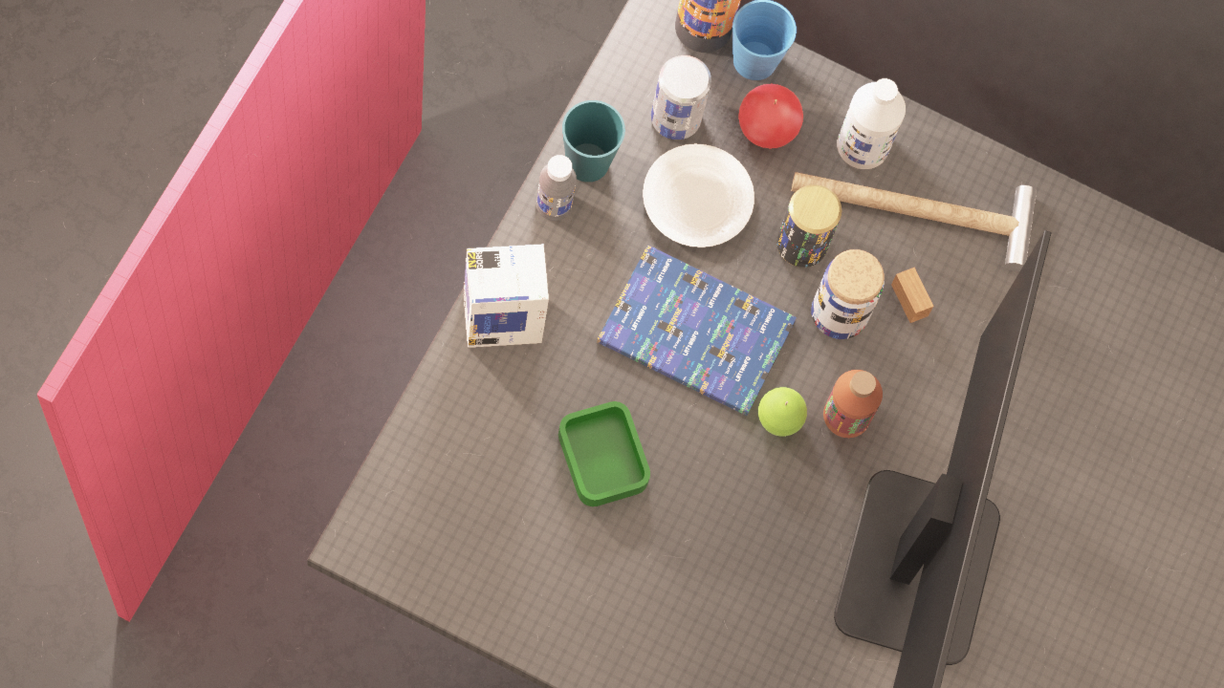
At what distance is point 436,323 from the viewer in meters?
4.377

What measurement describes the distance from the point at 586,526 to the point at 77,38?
63.04 inches

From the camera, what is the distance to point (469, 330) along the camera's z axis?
132.24 inches

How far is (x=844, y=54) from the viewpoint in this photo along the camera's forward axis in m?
4.077

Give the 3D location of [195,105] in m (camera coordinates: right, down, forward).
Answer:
(-0.683, -0.391, 4.473)

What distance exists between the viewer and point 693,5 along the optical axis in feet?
11.414

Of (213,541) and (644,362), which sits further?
(213,541)

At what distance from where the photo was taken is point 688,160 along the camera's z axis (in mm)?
3519

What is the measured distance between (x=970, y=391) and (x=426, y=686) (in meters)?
1.211

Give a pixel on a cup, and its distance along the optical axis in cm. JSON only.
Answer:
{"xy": [761, 38], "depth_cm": 358.4}

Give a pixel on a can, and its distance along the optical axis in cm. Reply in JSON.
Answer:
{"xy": [681, 97], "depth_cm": 342.5}

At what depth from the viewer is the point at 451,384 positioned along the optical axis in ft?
11.157

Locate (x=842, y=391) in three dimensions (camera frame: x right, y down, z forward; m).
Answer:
(0.282, 0.058, 3.333)

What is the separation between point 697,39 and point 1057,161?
752 millimetres

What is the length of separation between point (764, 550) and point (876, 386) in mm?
245

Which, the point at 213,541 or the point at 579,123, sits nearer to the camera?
the point at 579,123

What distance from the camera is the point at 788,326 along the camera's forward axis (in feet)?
11.317

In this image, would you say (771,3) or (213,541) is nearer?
(771,3)

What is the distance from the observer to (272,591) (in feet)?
13.800
